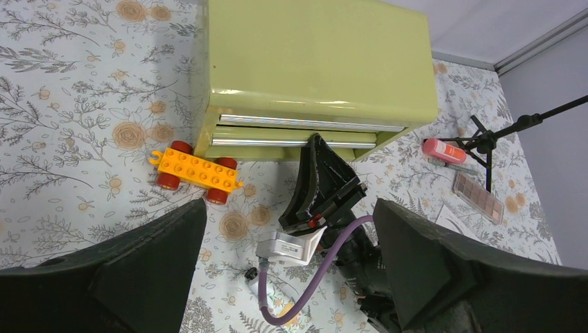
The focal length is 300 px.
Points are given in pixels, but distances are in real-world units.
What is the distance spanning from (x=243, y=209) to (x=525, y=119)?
1.627 feet

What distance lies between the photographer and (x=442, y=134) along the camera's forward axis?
2.069 feet

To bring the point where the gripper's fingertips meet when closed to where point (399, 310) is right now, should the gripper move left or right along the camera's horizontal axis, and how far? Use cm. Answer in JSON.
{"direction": "right", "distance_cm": 4.4}

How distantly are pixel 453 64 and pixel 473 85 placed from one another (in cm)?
7.6

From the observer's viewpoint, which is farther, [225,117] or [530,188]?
[530,188]

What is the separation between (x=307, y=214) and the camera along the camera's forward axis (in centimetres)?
33.5

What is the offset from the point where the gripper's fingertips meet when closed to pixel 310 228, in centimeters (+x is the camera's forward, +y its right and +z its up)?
(19.7, 2.0, -4.9)

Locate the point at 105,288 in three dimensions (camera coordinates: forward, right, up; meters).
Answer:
(0.068, -0.044, -0.027)

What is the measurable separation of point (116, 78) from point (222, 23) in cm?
22.8

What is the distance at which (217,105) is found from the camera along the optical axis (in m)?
0.262

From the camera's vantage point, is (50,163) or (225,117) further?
(50,163)

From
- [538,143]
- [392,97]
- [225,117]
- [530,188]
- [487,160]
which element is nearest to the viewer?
[225,117]

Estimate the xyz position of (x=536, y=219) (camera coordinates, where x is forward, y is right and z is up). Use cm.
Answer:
(66.9, 54.7, -11.3)

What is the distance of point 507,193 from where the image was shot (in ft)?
2.159

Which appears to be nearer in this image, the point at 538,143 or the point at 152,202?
the point at 152,202

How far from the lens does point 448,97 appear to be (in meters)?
0.679

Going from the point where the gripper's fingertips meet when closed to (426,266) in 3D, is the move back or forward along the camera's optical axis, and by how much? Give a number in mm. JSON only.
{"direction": "back", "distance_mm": 55}

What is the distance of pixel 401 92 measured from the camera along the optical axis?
13.46 inches

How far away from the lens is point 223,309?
37.1cm

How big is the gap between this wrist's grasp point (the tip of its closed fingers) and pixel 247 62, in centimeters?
17.3

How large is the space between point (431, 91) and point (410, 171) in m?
0.229

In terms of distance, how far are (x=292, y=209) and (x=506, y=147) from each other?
0.617 meters

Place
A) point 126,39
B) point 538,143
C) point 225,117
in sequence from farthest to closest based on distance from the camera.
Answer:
point 538,143
point 126,39
point 225,117

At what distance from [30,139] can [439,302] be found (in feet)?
1.455

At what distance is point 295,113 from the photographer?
29.8cm

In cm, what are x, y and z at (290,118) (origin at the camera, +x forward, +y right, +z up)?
(31.8, -0.5, 5.4)

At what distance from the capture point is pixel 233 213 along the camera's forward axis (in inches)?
16.20
